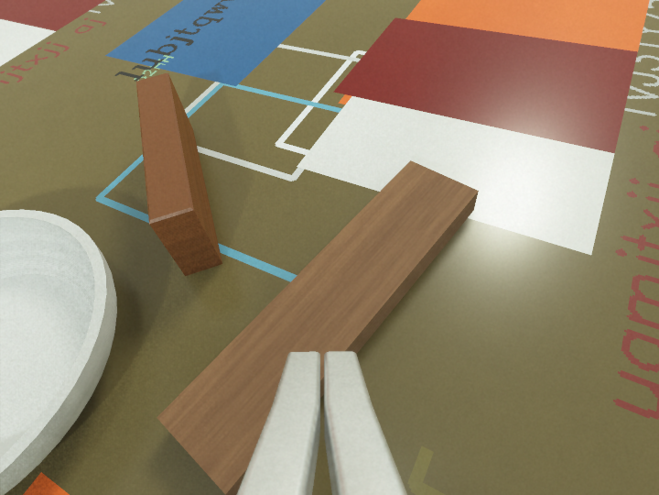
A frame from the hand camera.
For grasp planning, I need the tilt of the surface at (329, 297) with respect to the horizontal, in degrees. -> 0
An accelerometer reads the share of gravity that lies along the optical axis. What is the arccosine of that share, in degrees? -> 37
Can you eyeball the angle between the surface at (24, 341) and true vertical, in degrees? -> 90
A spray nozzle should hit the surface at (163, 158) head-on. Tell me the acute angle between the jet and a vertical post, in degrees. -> 0
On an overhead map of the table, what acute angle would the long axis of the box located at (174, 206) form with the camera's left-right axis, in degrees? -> 71
